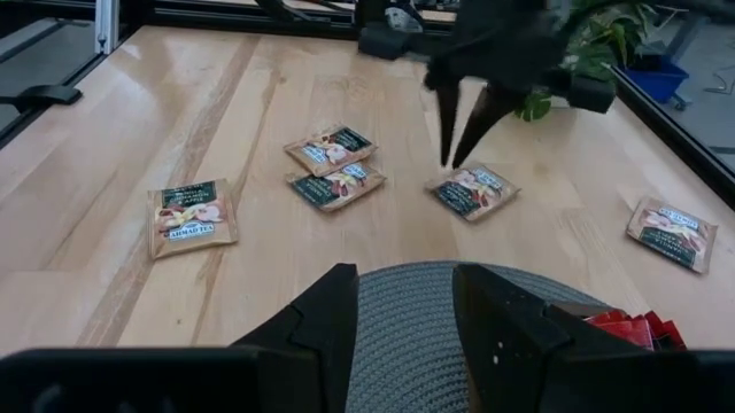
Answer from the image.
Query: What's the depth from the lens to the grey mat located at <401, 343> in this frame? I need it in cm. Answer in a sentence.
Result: In this image, the depth of the grey mat located at <401, 343> is roughly 24.7 cm.
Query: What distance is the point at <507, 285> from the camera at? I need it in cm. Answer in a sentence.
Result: The point at <507, 285> appears at a camera distance of 8.6 cm.
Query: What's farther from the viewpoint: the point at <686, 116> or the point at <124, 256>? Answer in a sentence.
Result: From the camera's viewpoint, the farther of the point at <686, 116> and the point at <124, 256> is the point at <686, 116>.
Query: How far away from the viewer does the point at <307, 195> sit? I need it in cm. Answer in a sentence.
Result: From the lens, the point at <307, 195> is about 33.8 cm away.
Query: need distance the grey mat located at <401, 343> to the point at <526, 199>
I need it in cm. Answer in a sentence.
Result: Measured in 3D, the distance from the grey mat located at <401, 343> to the point at <526, 199> is 20.4 cm.
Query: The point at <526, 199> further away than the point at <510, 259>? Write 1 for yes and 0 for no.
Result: 1
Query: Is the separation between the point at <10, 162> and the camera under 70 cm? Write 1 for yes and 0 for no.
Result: 1
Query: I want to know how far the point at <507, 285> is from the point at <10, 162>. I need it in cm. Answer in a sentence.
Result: Measured in 3D, the distance from the point at <507, 285> to the point at <10, 162> is 44.3 cm.
